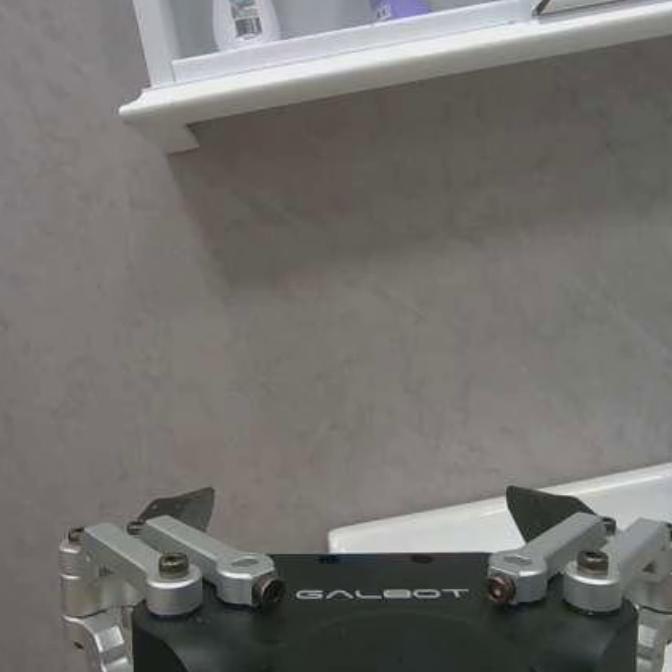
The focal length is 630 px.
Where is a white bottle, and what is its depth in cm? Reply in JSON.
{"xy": [242, 8], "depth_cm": 45.4}
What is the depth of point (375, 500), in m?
0.590
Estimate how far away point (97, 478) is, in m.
0.578
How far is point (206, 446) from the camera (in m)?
0.577
